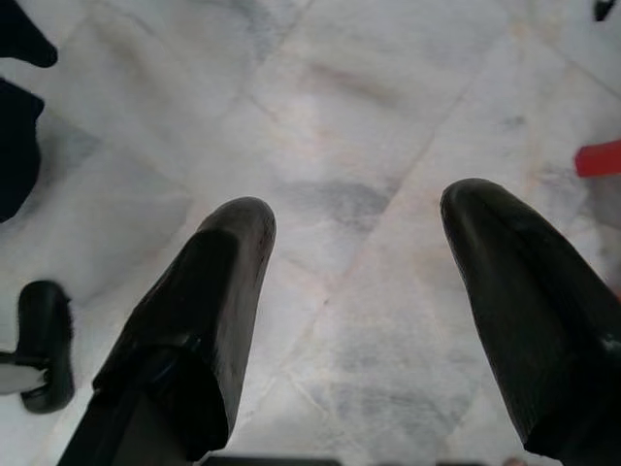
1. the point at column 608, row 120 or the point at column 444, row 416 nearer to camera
Going with the point at column 444, row 416.
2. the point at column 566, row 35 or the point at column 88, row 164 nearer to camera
Going with the point at column 88, row 164.
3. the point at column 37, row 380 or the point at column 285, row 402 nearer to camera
Going with the point at column 37, row 380.
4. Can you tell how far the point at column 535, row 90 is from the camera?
Roughly 78.9 centimetres from the viewpoint.
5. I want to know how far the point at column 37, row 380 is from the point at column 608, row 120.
It's about 114.1 centimetres.
